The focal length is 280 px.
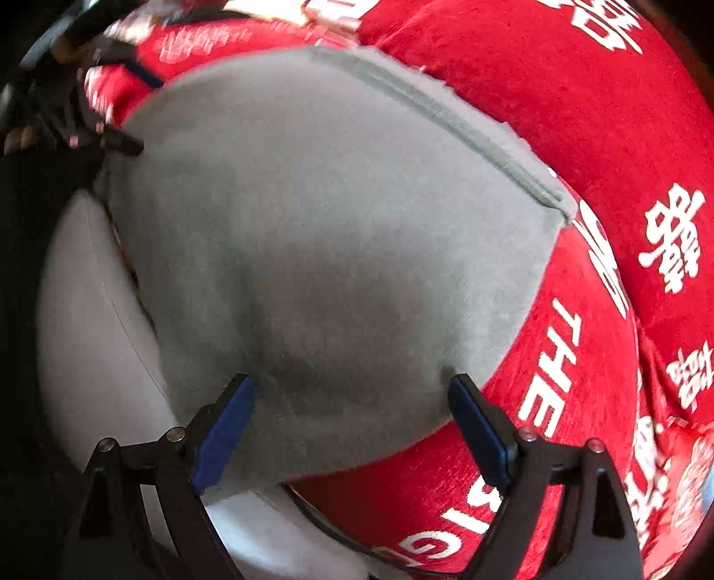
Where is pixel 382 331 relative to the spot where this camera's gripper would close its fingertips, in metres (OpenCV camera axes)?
(0.015, -0.023, 0.004)

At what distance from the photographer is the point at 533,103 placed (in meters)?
0.28

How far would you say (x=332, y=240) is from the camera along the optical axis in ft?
0.47

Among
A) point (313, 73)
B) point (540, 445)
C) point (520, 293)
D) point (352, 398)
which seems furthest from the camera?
point (313, 73)

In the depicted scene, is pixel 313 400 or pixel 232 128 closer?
pixel 313 400

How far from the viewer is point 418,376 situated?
129 millimetres

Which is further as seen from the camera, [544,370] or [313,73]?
[313,73]

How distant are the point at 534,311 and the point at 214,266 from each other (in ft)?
0.68

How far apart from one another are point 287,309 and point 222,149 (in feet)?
0.41

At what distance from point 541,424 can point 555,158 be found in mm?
428

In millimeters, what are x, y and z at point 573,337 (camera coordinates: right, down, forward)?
(177, 27, 163)

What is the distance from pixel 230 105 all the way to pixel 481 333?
0.841 ft

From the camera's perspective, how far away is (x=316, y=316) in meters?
0.13

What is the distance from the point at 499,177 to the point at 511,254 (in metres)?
0.09

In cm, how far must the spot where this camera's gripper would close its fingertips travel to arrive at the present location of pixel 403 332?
3.4

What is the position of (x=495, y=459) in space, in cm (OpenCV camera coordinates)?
(4.5, 4.8, 6.7)

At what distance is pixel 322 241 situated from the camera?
14.3cm

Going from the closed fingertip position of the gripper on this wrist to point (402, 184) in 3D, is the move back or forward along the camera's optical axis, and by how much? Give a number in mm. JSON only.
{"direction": "forward", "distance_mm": 36}

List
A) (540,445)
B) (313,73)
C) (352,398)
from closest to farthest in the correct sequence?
(540,445)
(352,398)
(313,73)

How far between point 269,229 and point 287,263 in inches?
0.89

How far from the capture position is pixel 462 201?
6.81 inches

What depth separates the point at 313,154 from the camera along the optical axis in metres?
0.16

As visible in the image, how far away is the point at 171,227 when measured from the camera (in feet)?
0.47

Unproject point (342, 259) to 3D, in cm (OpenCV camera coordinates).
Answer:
(-0.4, -2.3, 14.2)

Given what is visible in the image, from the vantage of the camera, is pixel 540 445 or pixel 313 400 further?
pixel 313 400

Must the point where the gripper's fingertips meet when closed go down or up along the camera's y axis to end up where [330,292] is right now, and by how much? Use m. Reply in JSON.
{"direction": "up", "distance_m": 0.042}

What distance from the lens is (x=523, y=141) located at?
336 mm
